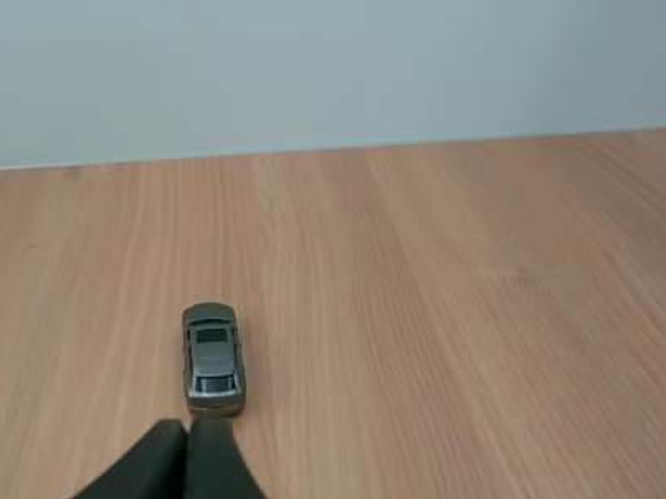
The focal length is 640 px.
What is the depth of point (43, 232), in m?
0.401
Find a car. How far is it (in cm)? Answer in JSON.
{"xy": [214, 367], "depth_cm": 27.2}
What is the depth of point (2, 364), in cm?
30.9
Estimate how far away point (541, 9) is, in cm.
43.3
